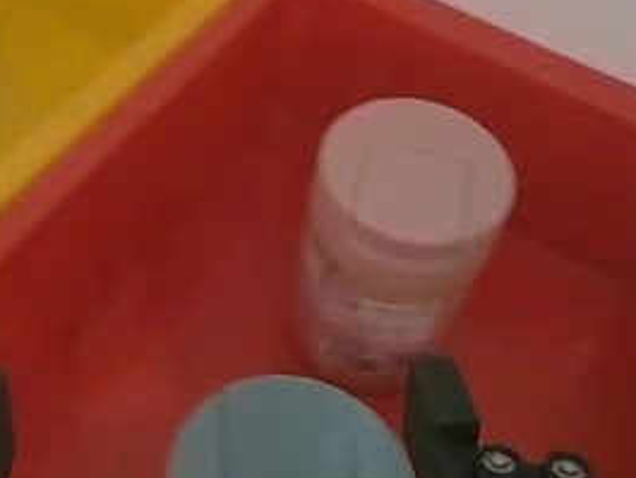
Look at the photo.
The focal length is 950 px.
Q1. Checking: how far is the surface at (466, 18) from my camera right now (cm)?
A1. 31.0 cm.

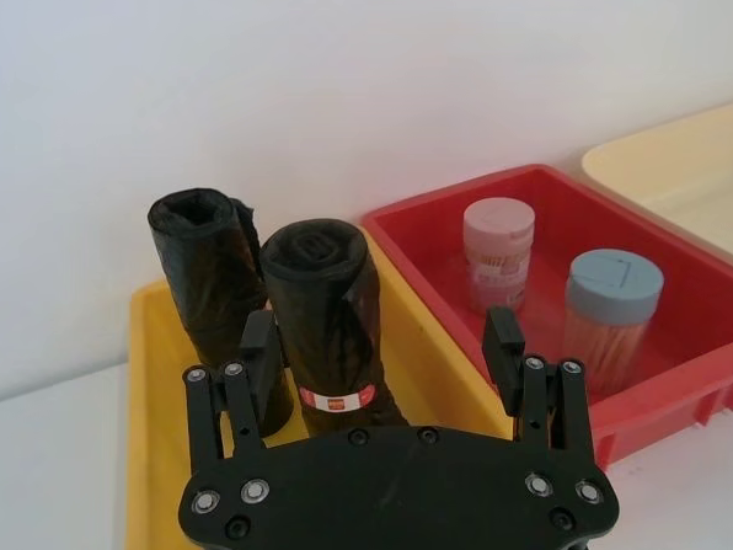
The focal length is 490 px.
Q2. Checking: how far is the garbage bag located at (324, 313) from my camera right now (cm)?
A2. 18.7 cm.

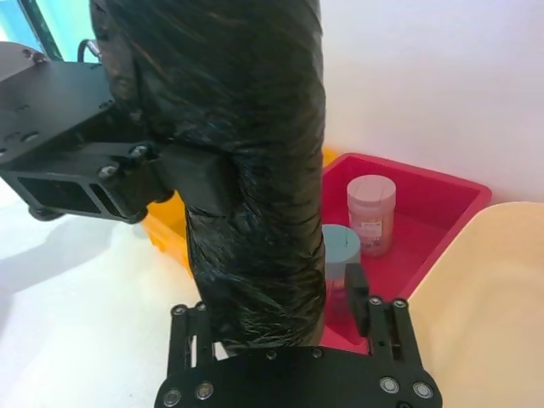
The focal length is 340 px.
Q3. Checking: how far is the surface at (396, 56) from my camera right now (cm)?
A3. 34.8 cm.

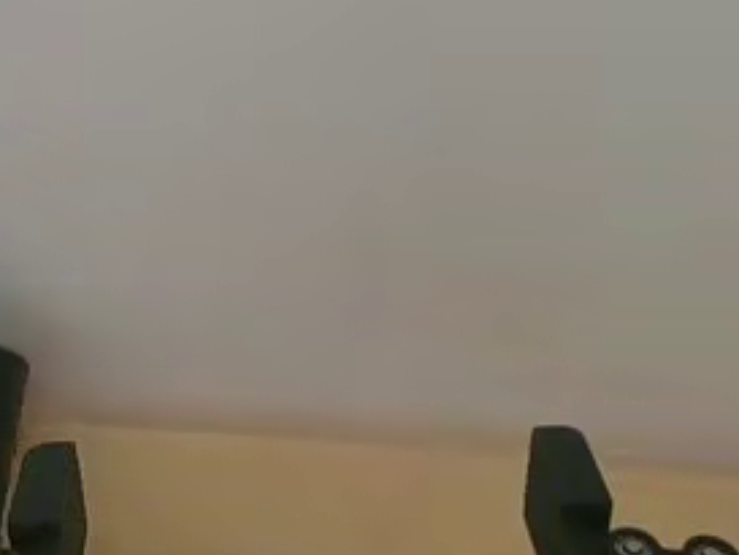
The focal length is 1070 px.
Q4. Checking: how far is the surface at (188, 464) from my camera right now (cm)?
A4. 30.4 cm.

